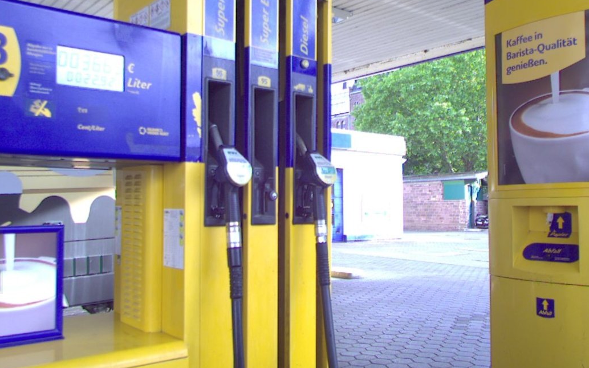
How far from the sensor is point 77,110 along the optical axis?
125 centimetres

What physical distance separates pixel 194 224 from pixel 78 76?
819 inches

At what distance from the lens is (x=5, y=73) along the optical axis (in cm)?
135

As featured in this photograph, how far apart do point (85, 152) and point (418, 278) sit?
1029 centimetres

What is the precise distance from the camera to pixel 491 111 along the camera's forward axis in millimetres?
3830

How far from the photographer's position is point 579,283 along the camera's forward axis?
1095cm

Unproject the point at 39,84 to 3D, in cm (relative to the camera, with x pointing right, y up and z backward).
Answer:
(-62, 24, -138)

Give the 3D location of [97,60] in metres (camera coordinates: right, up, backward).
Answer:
(-0.46, 0.28, -1.33)

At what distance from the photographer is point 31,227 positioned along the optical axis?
499 centimetres

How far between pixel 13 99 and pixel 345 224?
22.4 meters

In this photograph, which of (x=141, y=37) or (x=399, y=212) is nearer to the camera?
(x=141, y=37)

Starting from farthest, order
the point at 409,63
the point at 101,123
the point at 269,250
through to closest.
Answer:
the point at 409,63 → the point at 269,250 → the point at 101,123

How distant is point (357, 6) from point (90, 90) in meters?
0.86

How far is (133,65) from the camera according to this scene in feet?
5.09

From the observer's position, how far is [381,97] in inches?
1532

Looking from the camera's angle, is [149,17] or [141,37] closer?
[149,17]

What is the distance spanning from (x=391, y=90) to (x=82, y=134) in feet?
131

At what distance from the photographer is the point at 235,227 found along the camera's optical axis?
1996 centimetres

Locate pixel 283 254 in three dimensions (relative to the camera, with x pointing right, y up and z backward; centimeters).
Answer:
(-21, -126, -1051)

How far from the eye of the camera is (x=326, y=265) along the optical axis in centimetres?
1381

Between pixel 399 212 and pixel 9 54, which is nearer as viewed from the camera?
pixel 9 54

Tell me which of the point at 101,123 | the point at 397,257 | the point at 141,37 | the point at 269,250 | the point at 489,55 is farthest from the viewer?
the point at 397,257

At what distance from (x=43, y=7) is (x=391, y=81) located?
126ft
